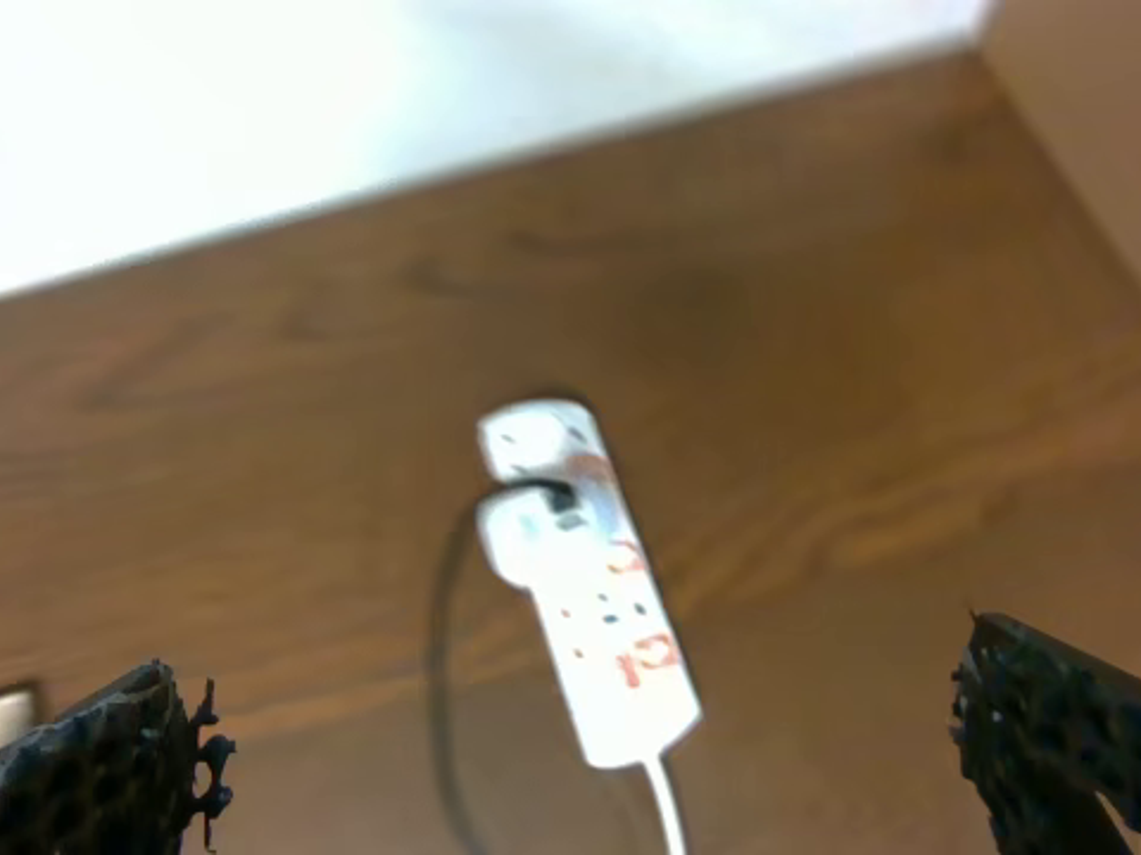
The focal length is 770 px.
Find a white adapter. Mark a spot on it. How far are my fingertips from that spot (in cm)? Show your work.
Where the fingertips would meet: at (540, 706), depth: about 9.5 cm
White adapter: at (562, 549), depth: about 40.5 cm
Forward = object depth - fingertip depth = 40.5 - 9.5 = 31.0 cm
Right of the fingertips: about 1.1 cm
Down from the fingertips: about 3.1 cm
Total distance = sqrt(forward^2 + right^2 + down^2) = sqrt(31.0^2 + 1.1^2 + 3.1^2) = 31.2 cm
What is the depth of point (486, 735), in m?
0.429
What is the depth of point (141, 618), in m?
0.462
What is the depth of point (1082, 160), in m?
0.526
